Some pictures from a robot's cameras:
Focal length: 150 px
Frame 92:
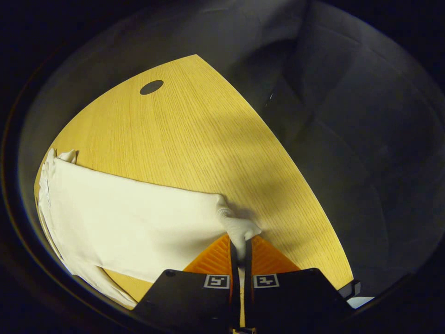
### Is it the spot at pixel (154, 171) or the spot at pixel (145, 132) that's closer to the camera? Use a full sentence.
Of the spot at pixel (145, 132) and the spot at pixel (154, 171), the one nearer the lens is the spot at pixel (154, 171).

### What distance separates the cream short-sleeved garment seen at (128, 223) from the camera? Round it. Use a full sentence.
The camera depth at the cream short-sleeved garment seen at (128, 223) is 15 centimetres.

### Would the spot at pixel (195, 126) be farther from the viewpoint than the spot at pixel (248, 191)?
yes

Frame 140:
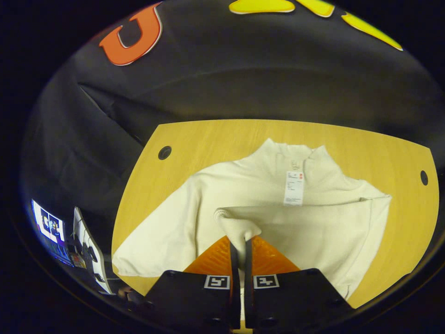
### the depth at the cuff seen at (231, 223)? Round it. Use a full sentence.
The distance between the lens and the cuff seen at (231, 223) is 13 centimetres.

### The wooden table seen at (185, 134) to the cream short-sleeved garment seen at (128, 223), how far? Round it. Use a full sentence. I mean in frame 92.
The direct distance between the wooden table seen at (185, 134) and the cream short-sleeved garment seen at (128, 223) works out to 15 centimetres.

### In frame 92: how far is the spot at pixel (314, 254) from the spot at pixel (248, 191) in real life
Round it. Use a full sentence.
The 3D distance between the spot at pixel (248, 191) and the spot at pixel (314, 254) comes to 12 centimetres.

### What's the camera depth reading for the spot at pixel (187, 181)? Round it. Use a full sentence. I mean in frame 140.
Measured from the camera, the spot at pixel (187, 181) is 37 centimetres away.

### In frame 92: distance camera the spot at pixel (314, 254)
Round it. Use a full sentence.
Relative to the camera, the spot at pixel (314, 254) sits at a depth of 12 centimetres.

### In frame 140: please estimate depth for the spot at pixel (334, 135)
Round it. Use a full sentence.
The spot at pixel (334, 135) has a depth from the camera of 30 centimetres.

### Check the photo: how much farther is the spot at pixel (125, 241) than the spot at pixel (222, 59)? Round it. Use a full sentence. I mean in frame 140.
The spot at pixel (125, 241) is farther from the camera than the spot at pixel (222, 59) by 9 centimetres.

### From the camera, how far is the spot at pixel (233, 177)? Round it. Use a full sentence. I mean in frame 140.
The distance between the lens and the spot at pixel (233, 177) is 33 centimetres.

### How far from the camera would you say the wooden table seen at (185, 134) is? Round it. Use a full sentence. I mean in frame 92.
The wooden table seen at (185, 134) sits 19 centimetres from the camera.

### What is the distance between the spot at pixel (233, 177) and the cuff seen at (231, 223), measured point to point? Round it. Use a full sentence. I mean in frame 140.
The direct distance between the spot at pixel (233, 177) and the cuff seen at (231, 223) works out to 21 centimetres.

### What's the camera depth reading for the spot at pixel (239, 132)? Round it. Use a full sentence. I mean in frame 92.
The spot at pixel (239, 132) is at a depth of 18 centimetres.

